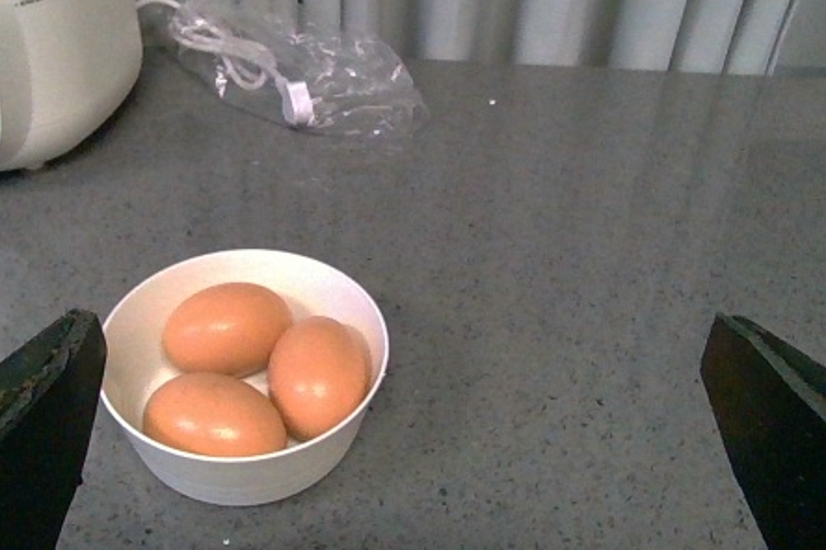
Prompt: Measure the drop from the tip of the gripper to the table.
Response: 0.190 metres.

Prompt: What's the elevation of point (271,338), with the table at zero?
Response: 0.032 metres.

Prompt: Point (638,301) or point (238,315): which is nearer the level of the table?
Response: Point (638,301).

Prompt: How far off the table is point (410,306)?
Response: 0.000 metres.

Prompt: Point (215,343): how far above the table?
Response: 0.034 metres.

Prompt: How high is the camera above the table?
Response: 0.260 metres.

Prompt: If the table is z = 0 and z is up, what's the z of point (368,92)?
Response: 0.027 metres.

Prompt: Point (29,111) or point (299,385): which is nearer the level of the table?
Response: Point (299,385).

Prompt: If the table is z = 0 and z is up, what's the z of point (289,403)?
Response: 0.033 metres.

